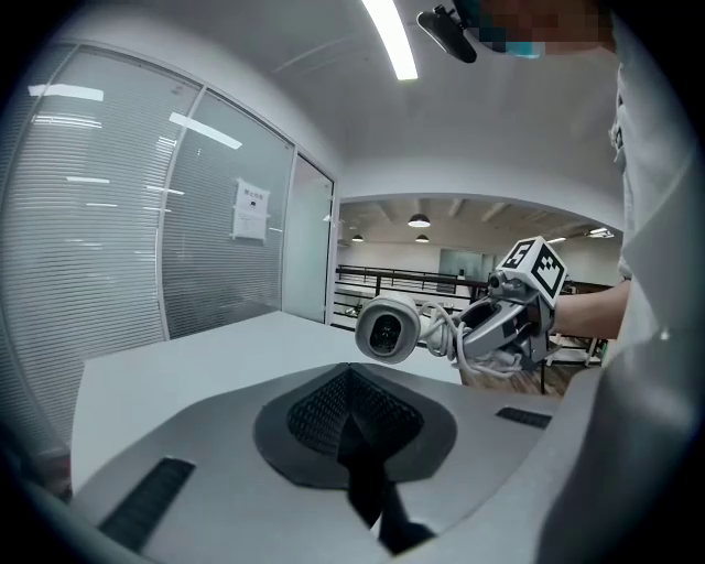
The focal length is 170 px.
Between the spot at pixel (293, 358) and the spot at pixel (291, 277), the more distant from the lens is the spot at pixel (291, 277).
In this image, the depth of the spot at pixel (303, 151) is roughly 1.58 m.
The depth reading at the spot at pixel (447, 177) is 1.81 m.
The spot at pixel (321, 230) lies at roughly 2.22 m from the camera.
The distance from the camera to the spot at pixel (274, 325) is 0.78 m.
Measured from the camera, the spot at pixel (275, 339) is 0.63 m away.
